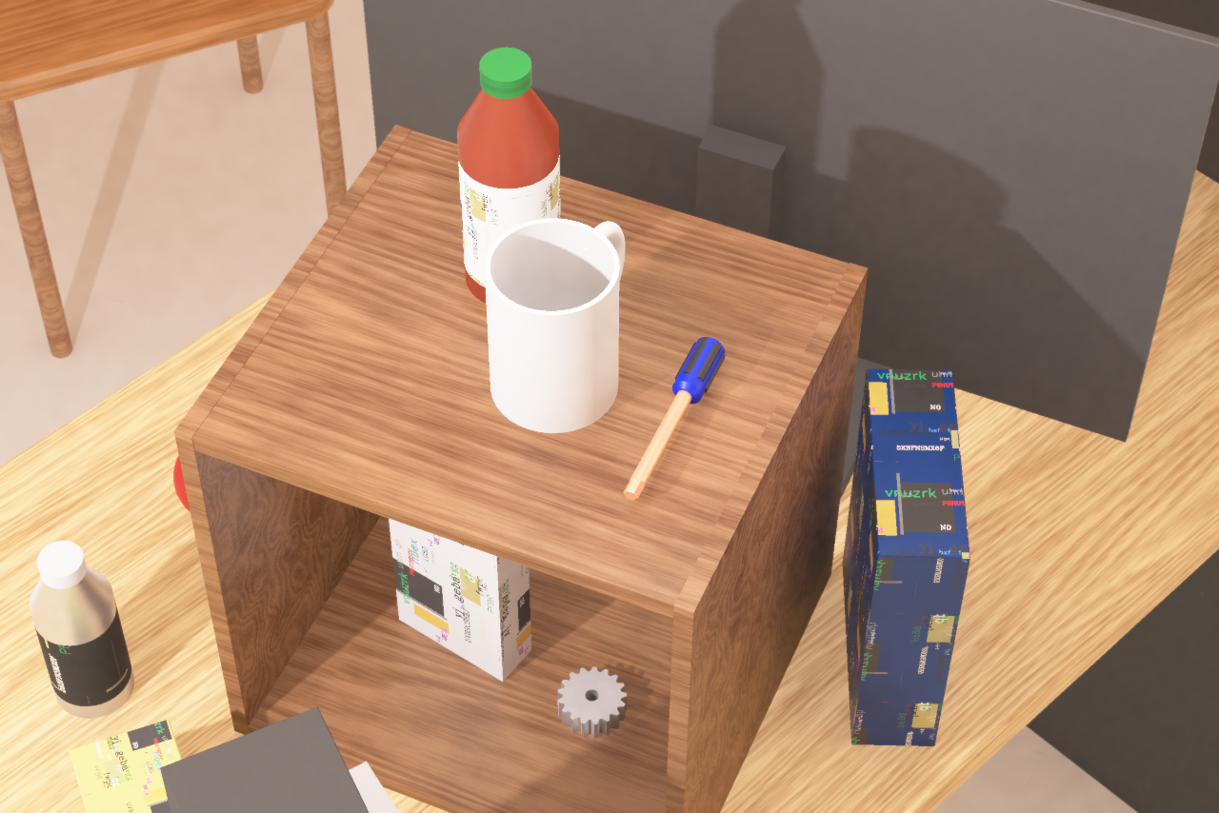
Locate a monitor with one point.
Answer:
[876, 157]

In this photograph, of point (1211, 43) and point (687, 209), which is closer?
point (1211, 43)

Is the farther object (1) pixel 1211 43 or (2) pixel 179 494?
(2) pixel 179 494

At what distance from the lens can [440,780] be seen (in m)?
1.652

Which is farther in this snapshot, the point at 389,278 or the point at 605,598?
the point at 605,598

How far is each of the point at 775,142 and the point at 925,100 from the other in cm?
12.5

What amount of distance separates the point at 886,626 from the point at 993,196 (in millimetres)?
296

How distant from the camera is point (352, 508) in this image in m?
1.741

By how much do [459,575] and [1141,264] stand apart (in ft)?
1.634

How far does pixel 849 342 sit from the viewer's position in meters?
1.558

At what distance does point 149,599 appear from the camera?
5.790 ft

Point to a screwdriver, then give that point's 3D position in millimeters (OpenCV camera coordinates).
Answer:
(685, 393), at (45, -8, 1452)

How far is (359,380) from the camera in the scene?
147.8cm

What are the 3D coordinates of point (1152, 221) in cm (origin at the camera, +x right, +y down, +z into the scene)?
(35.2, -12.0, 158.6)

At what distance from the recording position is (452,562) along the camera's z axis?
1.636 m

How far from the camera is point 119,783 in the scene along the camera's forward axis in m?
1.571

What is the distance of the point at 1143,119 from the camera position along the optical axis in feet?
5.018

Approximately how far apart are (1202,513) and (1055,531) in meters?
0.113

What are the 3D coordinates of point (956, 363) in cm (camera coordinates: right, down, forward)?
(24.9, -3.1, 175.6)
